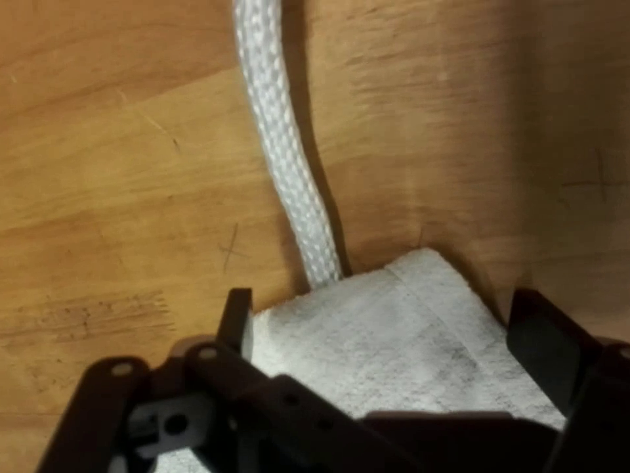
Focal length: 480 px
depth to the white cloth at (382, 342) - 165 mm.
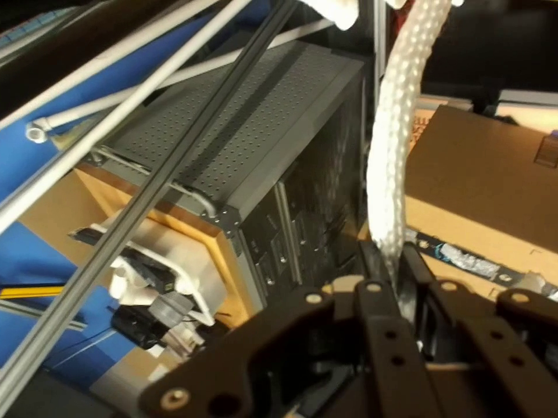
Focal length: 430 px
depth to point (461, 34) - 1000 mm.
